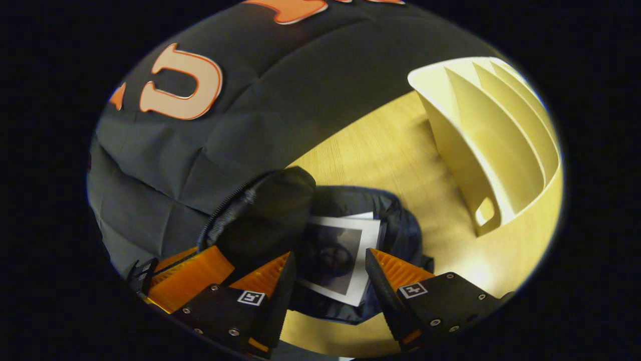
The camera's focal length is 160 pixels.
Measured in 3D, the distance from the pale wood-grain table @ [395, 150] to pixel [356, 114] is 19.2 cm.
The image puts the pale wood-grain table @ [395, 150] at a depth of 32.7 cm.
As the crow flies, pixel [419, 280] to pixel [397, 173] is 26.5 cm.
